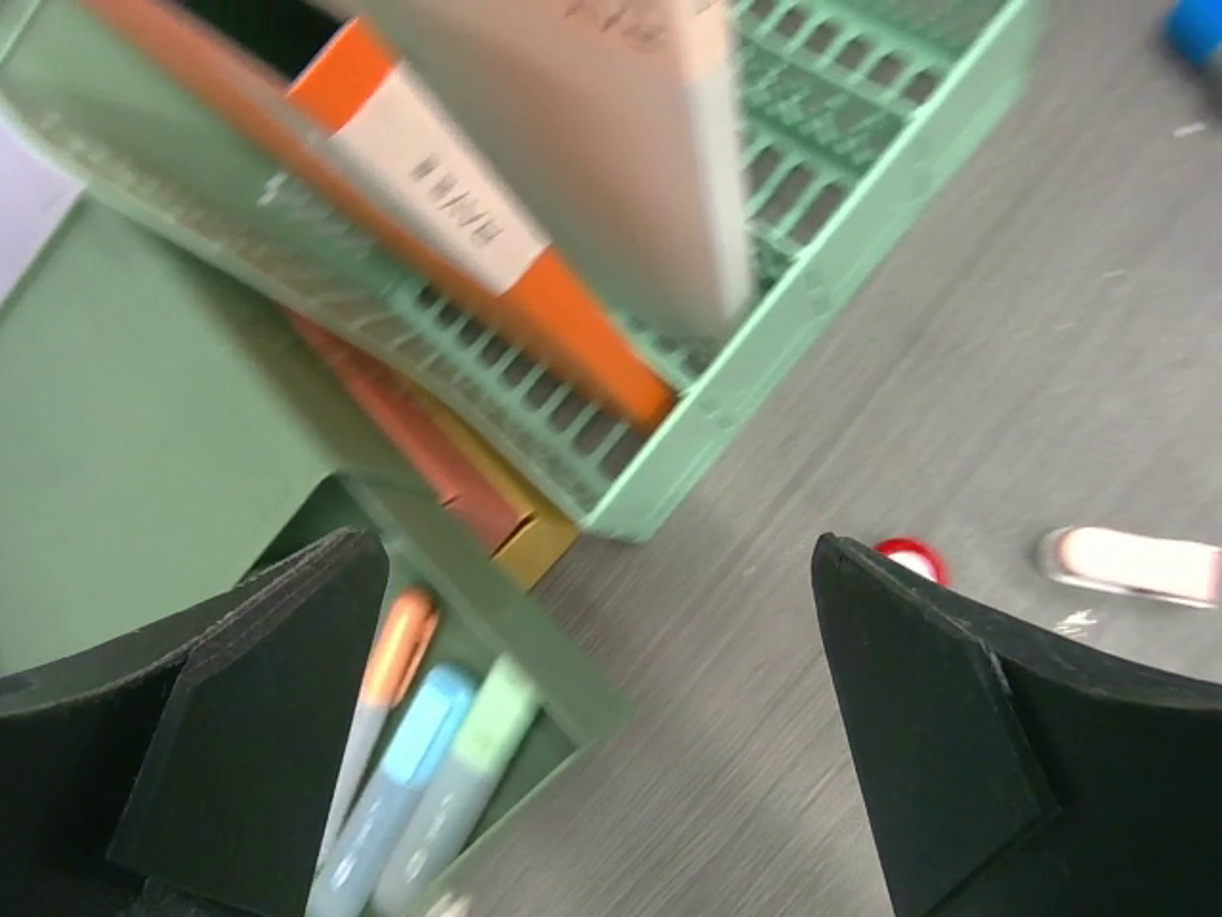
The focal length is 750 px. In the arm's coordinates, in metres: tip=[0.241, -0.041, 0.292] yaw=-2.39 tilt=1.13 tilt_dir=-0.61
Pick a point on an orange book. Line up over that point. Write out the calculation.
Orange book: at (545, 310)
Where the gripper would land: (808, 596)
Offset right in the image ≈ -0.051 m
Offset up in the image ≈ 0.089 m
Image right, in the arm's axes = (cos(yaw), sin(yaw)) = (cos(-2.39), sin(-2.39)) = (-0.731, -0.683)
Image up, in the arm's axes = (-sin(yaw), cos(yaw)) = (0.683, -0.731)
Move = offset right × image right + offset up × image up = -0.051 × (-0.731, -0.683) + 0.089 × (0.683, -0.731) = (0.098, -0.030) m
New position = tip + move = (0.241, -0.041) + (0.098, -0.030) = (0.339, -0.071) m
Distance to move = √(0.098² + (-0.030)²) = 0.102 m
Lined up to begin with (within 0.02 m)? 0.102 ≥ 0.02, so no
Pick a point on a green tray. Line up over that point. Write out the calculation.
Green tray: at (871, 96)
Where the gripper would land: (808, 596)
Offset right in the image ≈ 0.055 m
Offset up in the image ≈ 0.227 m
Image right, in the arm's axes = (cos(yaw), sin(yaw)) = (cos(-2.39), sin(-2.39)) = (-0.731, -0.683)
Image up, in the arm's axes = (-sin(yaw), cos(yaw)) = (0.683, -0.731)
Move = offset right × image right + offset up × image up = 0.055 × (-0.731, -0.683) + 0.227 × (0.683, -0.731) = (0.115, -0.204) m
New position = tip + move = (0.241, -0.041) + (0.115, -0.204) = (0.356, -0.245) m
Distance to move = √(0.115² + (-0.204)²) = 0.234 m
Lined up to begin with (within 0.02 m)? 0.234 ≥ 0.02, so no
